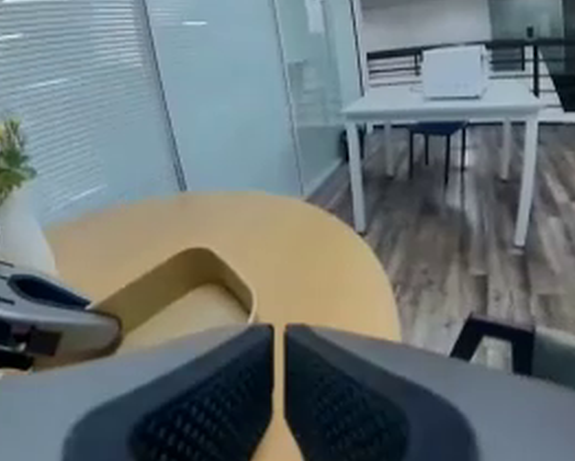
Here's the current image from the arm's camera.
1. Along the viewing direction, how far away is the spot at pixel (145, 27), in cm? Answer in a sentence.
In camera coordinates, the spot at pixel (145, 27) has a depth of 111.0 centimetres.
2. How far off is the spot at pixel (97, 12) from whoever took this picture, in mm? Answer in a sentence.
The z-distance from the camera to the spot at pixel (97, 12) is 920 millimetres.
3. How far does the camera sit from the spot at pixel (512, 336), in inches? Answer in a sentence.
The distance from the camera to the spot at pixel (512, 336) is 20.2 inches.
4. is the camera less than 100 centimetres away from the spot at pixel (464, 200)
nope
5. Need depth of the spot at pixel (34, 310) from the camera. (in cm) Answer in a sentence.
Along the camera's viewing axis, the spot at pixel (34, 310) is 17.3 centimetres out.
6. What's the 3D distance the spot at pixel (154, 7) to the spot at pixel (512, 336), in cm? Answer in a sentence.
The segment joining the spot at pixel (154, 7) and the spot at pixel (512, 336) has a length of 156.7 centimetres.
